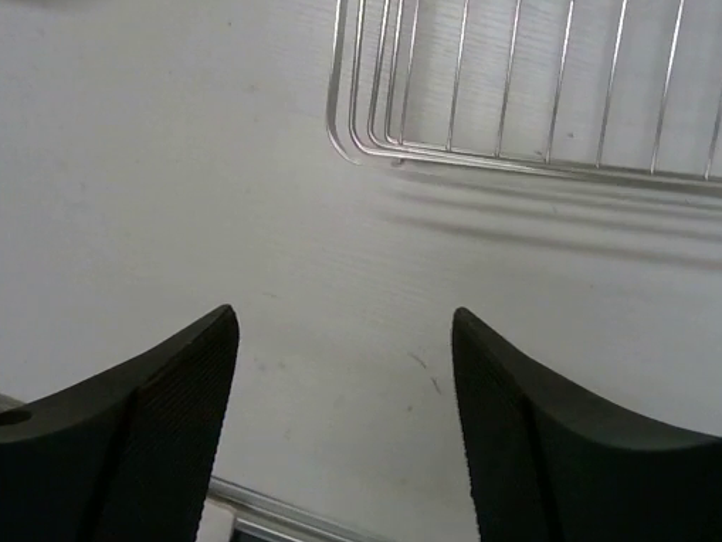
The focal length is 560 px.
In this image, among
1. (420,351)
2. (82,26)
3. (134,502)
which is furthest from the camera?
(82,26)

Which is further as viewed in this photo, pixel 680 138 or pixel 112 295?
pixel 112 295

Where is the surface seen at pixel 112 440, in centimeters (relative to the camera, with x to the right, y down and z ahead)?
(-3.5, 2.4, 7.9)

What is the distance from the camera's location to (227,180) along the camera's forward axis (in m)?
0.41

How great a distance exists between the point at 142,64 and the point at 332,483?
343 millimetres

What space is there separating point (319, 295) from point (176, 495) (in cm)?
29.7

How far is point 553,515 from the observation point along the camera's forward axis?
7.0 centimetres

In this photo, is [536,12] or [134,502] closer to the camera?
[134,502]

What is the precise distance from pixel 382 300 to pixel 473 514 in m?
0.17

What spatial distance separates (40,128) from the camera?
0.44 metres

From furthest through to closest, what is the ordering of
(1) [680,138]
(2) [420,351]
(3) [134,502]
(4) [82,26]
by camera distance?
(4) [82,26], (2) [420,351], (1) [680,138], (3) [134,502]

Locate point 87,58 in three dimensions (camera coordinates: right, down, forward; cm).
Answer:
(-20.9, -16.2, 41.9)

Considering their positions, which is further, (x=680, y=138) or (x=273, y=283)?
(x=273, y=283)

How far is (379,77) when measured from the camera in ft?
1.22

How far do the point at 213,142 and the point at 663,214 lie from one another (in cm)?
30.9

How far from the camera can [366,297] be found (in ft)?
1.29

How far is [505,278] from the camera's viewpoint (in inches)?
14.56

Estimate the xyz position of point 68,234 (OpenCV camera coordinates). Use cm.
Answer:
(-23.4, -2.9, 44.4)

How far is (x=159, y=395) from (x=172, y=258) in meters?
0.35

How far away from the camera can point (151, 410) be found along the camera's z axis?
0.303 ft

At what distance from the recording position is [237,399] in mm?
428

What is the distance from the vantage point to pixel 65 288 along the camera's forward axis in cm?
45.1

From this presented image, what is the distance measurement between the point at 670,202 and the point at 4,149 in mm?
496
